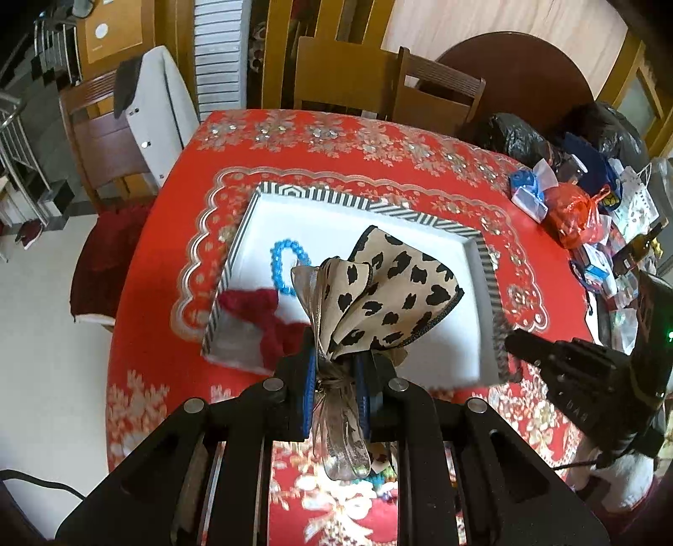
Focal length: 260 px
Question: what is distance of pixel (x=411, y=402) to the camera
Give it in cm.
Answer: About 6.6 centimeters.

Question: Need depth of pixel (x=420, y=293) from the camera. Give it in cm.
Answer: It's 10.1 centimeters away.

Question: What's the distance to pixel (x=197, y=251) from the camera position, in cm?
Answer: Approximately 28.8 centimeters.

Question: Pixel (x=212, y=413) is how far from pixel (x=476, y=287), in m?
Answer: I get 0.358 meters.

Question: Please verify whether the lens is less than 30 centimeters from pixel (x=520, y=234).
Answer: No

